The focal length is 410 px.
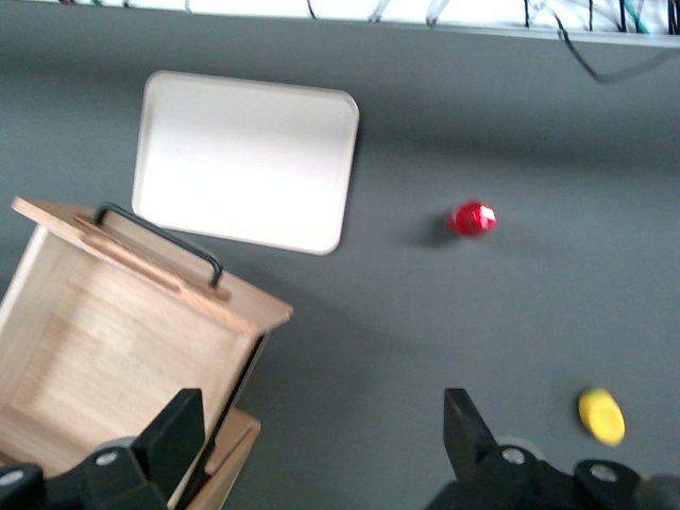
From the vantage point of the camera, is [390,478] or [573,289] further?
[390,478]

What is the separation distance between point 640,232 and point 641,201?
0.161 ft

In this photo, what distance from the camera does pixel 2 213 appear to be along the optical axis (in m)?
0.763

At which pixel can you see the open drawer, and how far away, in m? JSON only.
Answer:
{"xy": [117, 351], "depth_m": 0.527}

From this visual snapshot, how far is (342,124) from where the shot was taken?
0.689 meters

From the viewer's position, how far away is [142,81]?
72.4 cm

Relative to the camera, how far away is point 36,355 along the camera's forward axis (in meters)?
0.541

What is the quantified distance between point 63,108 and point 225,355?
1.924 feet

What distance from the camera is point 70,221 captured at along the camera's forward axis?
1.466ft

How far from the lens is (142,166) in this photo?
728mm

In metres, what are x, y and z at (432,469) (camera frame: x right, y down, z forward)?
(0.151, 0.366, 0.696)

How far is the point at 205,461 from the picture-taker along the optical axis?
493 millimetres

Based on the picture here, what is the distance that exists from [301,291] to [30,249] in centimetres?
38.1

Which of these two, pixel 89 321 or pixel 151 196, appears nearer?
pixel 89 321

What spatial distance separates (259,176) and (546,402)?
61.3 cm

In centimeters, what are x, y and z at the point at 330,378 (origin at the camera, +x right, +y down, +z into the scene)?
(-2.4, 21.4, 70.9)

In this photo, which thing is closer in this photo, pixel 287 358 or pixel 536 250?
pixel 536 250

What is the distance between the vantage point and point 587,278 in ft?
2.160
